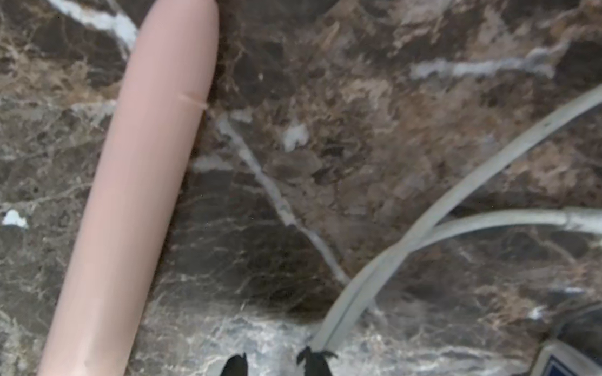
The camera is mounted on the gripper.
[request] Find the distance between the spot at pixel 323,312 and the camera.
[reply] 12.2 cm from the camera.
[request] How far off is the spot at pixel 14,61 from whoever took this picture?
[reply] 11.5 cm from the camera.
[request] Let me know the depth of the spot at pixel 399,4.
[reply] I'd say 11.3 cm.
[request] Let me check the distance from the spot at pixel 323,312 to the spot at pixel 399,4.
[reply] About 9.4 cm apart.
